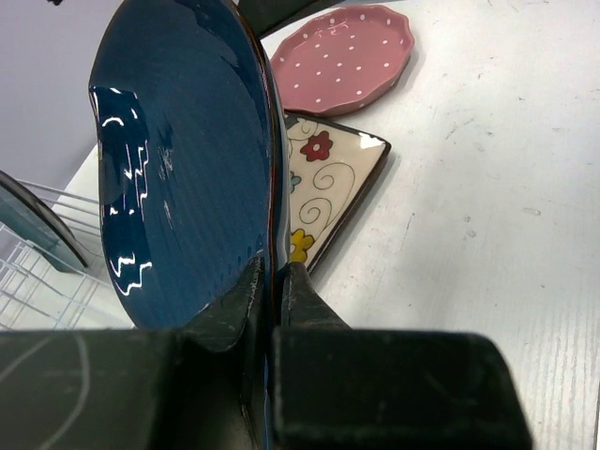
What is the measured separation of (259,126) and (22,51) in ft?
1.851

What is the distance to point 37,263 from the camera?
0.524m

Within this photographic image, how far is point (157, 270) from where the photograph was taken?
7.81 inches

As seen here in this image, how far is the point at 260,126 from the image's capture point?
0.154 meters

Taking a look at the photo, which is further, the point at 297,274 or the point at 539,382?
the point at 539,382

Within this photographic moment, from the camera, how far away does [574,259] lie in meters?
0.289

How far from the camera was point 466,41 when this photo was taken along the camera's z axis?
43.6 centimetres

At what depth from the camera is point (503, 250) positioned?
0.311 metres

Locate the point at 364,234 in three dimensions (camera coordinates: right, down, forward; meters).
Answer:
(0.071, 0.006, 0.365)

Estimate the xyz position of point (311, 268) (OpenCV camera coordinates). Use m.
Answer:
(0.018, 0.038, 0.345)

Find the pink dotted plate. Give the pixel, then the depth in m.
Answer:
(343, 58), 0.484 m

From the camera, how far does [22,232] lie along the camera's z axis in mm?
417

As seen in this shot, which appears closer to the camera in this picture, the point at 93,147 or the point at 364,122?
the point at 364,122

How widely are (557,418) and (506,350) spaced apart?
0.050 m

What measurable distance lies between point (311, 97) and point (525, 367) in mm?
367

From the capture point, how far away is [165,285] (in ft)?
0.639

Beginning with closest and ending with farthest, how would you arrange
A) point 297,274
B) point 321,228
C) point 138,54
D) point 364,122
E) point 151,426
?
1. point 151,426
2. point 297,274
3. point 138,54
4. point 321,228
5. point 364,122

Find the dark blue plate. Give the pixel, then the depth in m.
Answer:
(178,168), 0.190 m

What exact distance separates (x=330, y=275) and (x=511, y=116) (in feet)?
0.795
